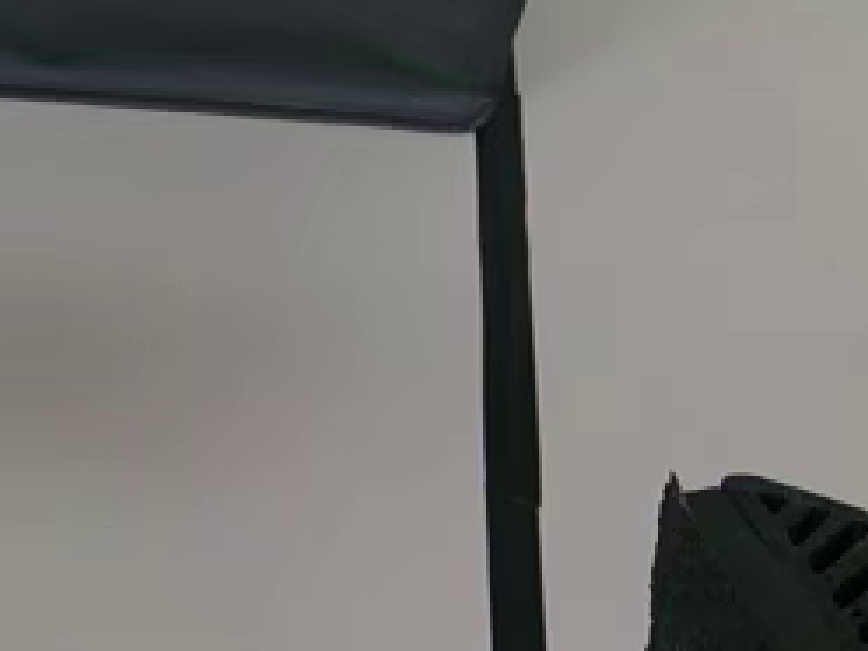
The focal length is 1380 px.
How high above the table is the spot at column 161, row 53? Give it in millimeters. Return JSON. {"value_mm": 22}
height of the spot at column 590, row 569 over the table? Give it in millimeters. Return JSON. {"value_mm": 0}
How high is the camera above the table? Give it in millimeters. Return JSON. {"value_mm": 434}
